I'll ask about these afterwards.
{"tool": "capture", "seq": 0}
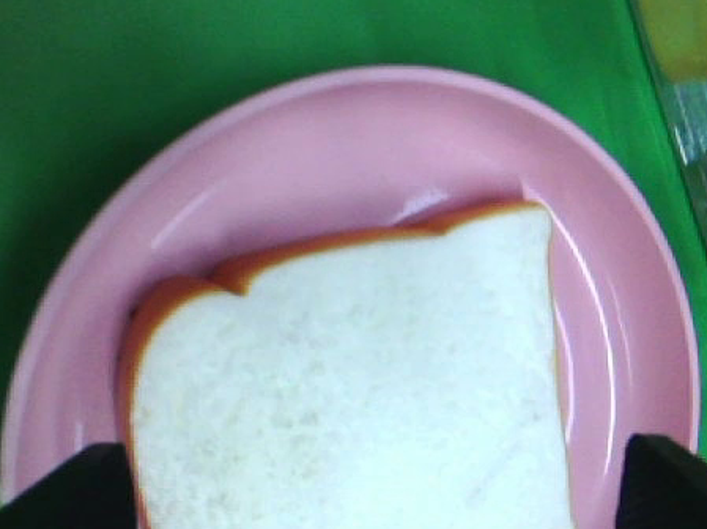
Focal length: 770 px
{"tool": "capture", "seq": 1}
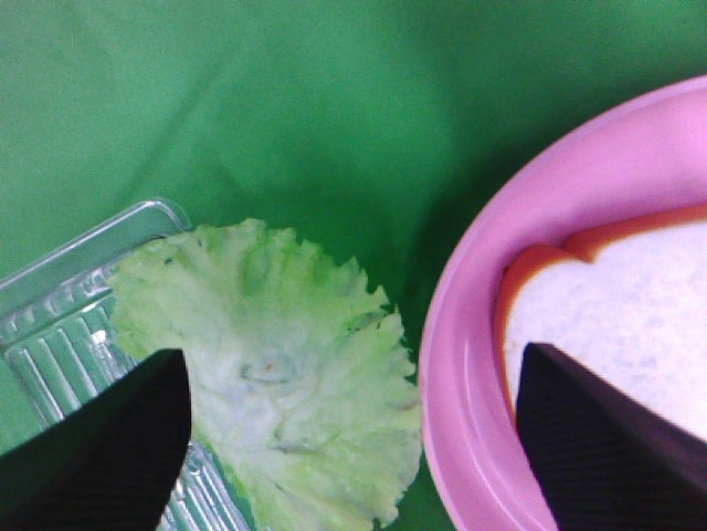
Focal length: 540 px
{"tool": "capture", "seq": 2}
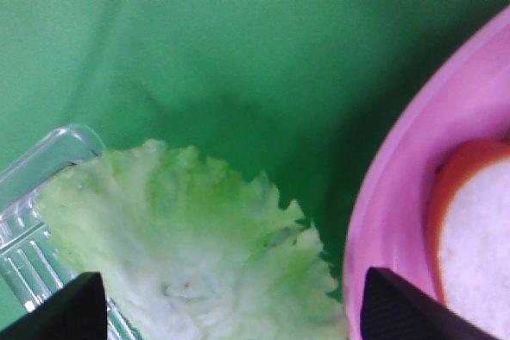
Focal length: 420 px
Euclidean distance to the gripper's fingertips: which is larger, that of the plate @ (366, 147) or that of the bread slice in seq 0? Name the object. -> plate
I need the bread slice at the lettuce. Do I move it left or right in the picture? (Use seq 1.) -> left
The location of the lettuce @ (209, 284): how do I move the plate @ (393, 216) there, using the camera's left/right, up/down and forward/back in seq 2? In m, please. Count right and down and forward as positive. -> (-0.059, 0.021, -0.007)
